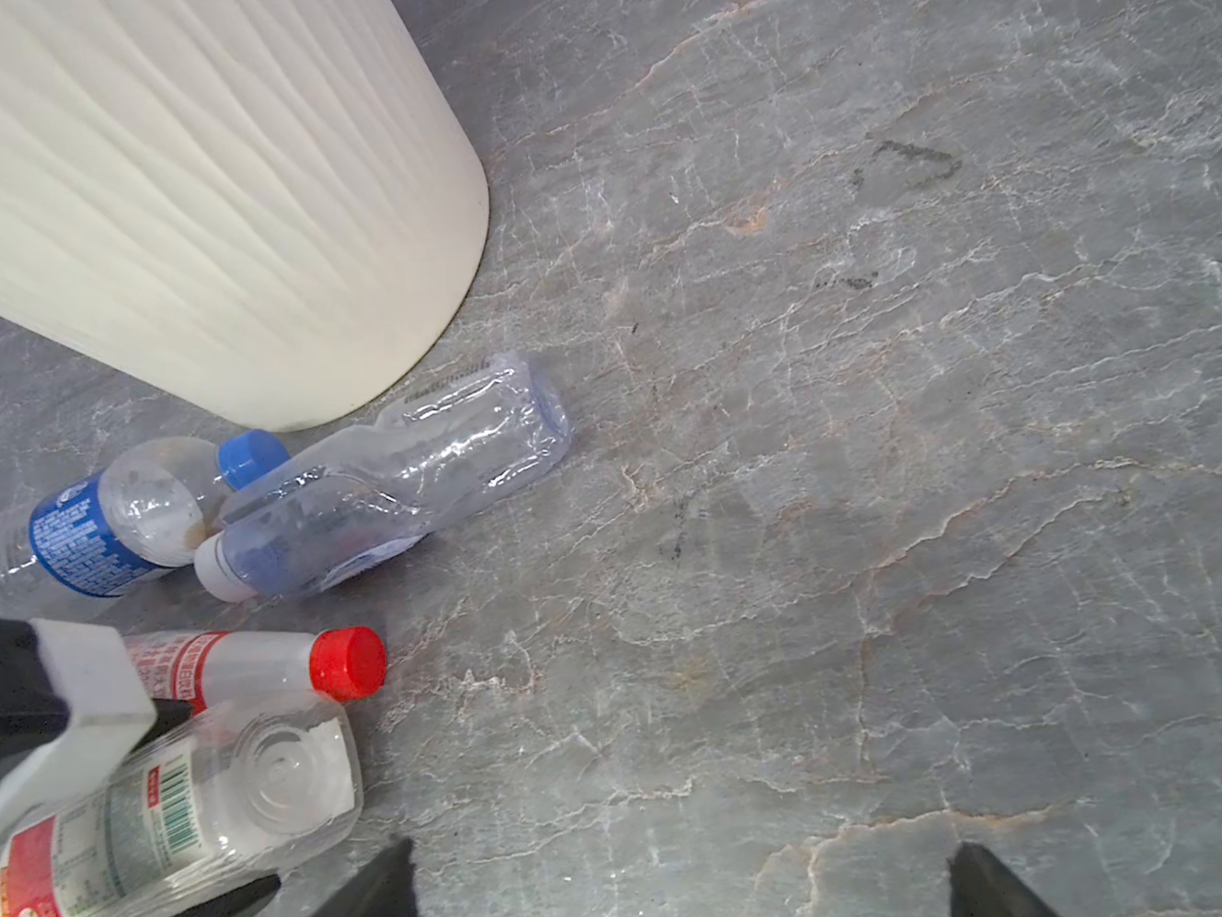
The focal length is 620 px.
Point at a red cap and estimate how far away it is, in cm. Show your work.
Location: (350, 661)
Edge pixels: (344, 629), (352, 701)
Span in the image = √((352 − 344)² + (701 − 629)²) = 72 px
Physical span ≈ 3.1 cm
Depth = focal length × physical span ÷ span in the image = 620 × 3.1 ÷ 72 = 26.7 cm
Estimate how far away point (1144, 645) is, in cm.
21.2
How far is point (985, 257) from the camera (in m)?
0.27
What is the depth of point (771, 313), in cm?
29.4
